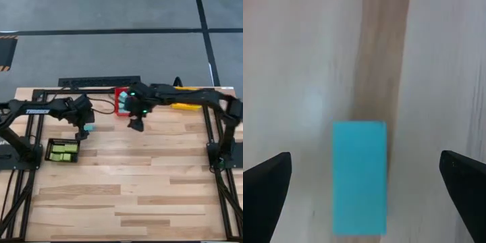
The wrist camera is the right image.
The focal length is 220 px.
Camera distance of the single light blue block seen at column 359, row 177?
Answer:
Roughly 118 mm.
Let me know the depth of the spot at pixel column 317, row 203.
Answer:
Roughly 133 mm.
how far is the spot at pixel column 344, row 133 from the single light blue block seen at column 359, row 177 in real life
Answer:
Roughly 25 mm.
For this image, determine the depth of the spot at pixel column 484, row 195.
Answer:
Roughly 81 mm.
